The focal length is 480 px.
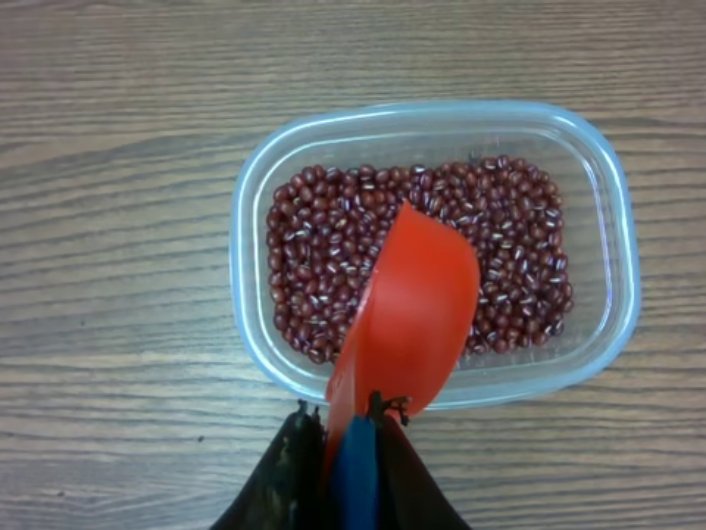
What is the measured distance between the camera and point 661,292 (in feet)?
0.842

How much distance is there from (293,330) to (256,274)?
0.109 ft

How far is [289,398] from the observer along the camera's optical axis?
0.250m

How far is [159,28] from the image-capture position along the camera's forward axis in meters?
0.272

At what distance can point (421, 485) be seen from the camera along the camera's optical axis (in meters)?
0.065

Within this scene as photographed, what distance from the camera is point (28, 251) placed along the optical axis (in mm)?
258

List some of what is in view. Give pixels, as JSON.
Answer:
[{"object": "red scoop", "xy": [409, 311]}]

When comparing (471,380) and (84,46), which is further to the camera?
(84,46)

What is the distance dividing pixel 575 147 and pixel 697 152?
12.3 cm

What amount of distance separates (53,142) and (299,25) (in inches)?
6.02

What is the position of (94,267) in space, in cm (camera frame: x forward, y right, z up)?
(25.7, -13.9, -0.1)

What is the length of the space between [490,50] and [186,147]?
0.181 m

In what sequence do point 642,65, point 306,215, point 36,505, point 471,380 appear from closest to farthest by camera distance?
point 471,380
point 306,215
point 36,505
point 642,65

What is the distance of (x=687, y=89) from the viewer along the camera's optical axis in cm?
26.9

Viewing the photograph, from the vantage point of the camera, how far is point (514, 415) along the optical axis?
25.0cm

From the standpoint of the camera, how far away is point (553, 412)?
25.0 cm

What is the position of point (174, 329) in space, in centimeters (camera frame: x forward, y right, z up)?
(25.4, -9.5, -3.4)
